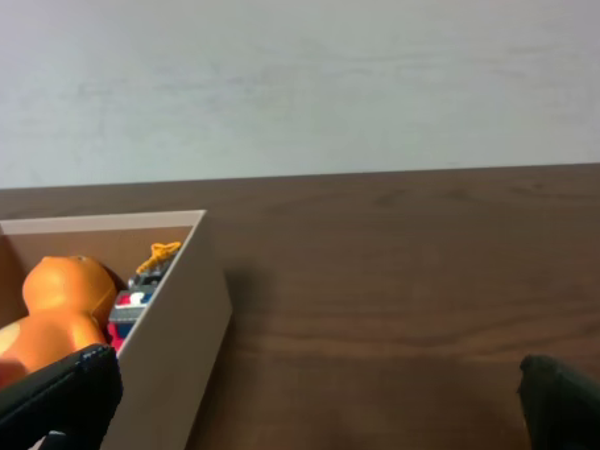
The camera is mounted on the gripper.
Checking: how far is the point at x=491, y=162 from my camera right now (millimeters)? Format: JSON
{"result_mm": 583}
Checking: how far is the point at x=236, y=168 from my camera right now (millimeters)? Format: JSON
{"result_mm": 646}
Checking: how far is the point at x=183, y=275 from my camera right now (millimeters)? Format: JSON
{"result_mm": 294}
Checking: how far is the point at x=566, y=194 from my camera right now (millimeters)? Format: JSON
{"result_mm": 489}
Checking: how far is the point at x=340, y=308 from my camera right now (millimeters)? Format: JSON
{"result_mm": 370}
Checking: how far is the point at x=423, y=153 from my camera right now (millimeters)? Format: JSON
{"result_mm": 591}
